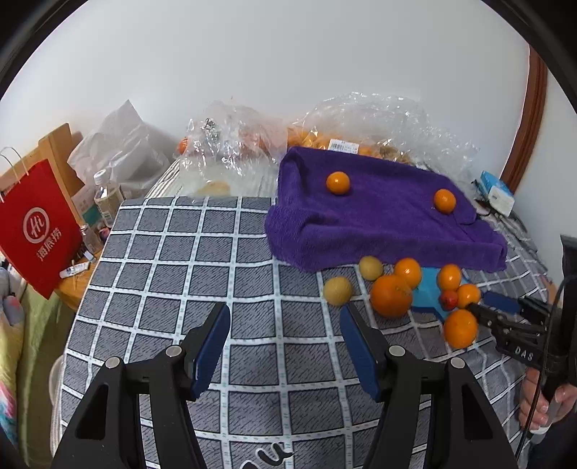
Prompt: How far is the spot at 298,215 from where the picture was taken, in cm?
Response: 19.6

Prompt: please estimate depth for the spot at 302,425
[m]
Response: 0.115

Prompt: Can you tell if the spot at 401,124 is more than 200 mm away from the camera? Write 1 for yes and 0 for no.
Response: 1

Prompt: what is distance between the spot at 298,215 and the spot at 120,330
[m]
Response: 0.193

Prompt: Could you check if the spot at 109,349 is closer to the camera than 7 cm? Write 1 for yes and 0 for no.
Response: 0

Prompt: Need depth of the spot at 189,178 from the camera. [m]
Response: 0.286

